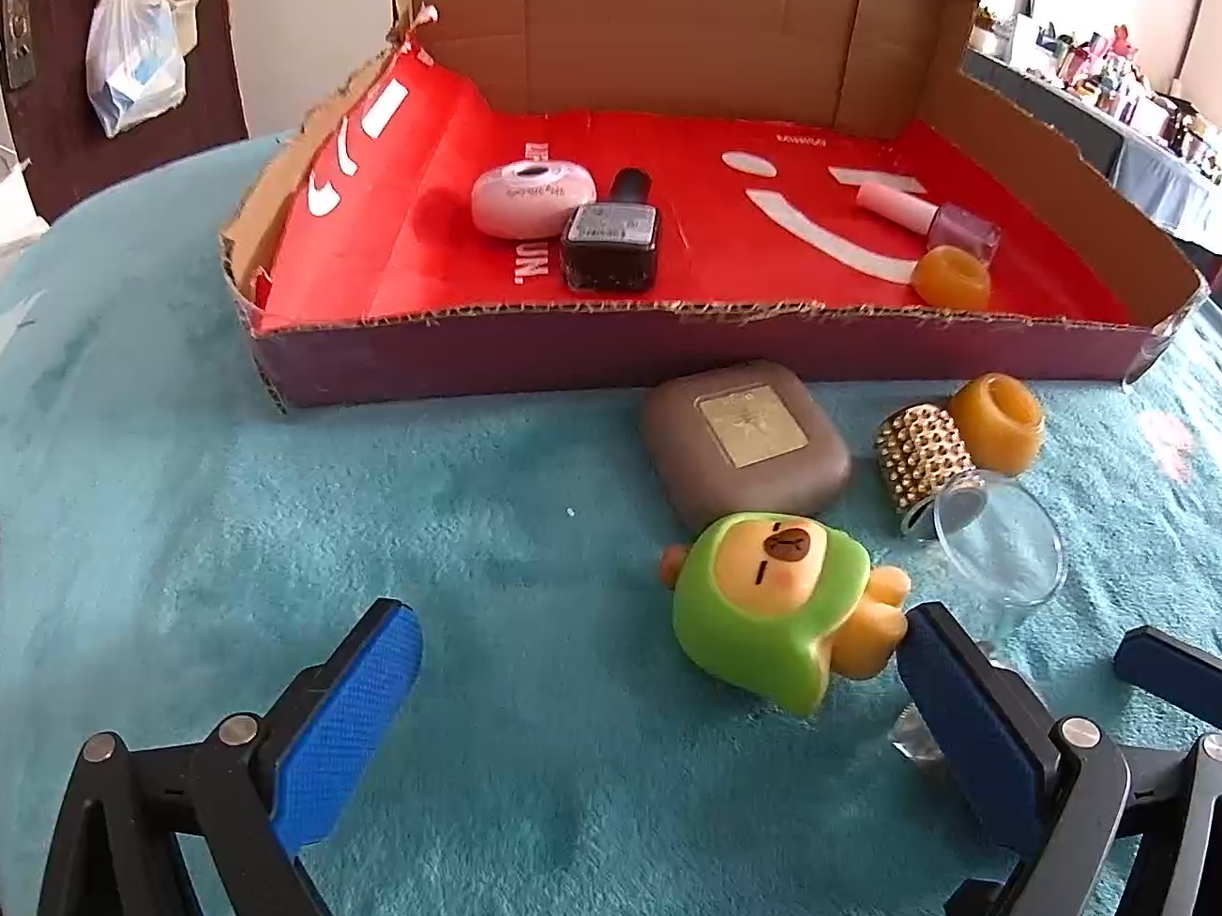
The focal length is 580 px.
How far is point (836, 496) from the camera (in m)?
0.145
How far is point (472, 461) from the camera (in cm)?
15.3
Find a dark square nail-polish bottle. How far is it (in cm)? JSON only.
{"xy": [614, 238], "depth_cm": 19.1}
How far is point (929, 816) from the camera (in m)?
0.100
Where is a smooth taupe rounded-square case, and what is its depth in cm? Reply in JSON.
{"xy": [746, 444], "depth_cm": 14.5}
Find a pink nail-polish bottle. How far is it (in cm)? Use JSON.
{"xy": [933, 219], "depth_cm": 25.2}
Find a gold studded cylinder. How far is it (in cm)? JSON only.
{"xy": [924, 449], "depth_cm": 14.6}
